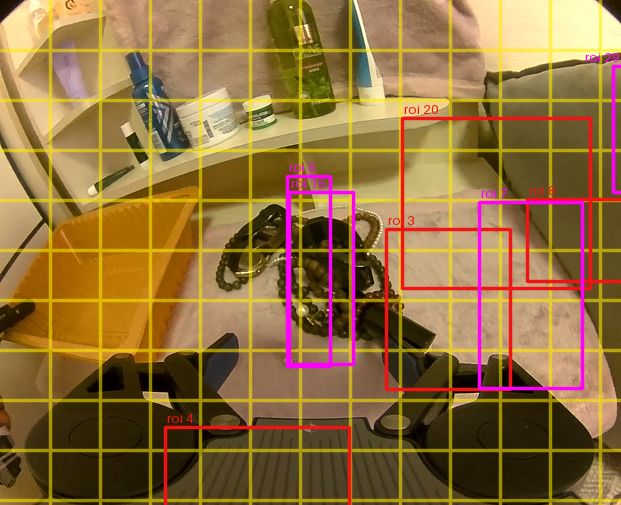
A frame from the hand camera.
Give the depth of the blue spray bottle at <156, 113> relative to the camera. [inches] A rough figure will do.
10 in.

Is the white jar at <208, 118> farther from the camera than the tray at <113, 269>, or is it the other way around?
The tray.

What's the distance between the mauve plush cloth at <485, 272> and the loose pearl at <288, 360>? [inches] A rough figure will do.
7 in.

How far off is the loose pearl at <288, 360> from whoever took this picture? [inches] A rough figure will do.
8 in.

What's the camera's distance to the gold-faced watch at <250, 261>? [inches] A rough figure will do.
10 in.

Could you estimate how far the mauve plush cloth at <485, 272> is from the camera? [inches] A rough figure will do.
8 in.

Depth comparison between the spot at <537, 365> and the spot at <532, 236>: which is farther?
The spot at <532, 236>.

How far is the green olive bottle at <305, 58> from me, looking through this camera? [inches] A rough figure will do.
9 in.

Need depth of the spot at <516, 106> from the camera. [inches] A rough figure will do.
8 in.

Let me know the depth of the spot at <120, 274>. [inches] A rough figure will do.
13 in.

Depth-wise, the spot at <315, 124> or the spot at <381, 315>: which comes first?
The spot at <381, 315>.

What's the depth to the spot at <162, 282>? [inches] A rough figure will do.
9 in.

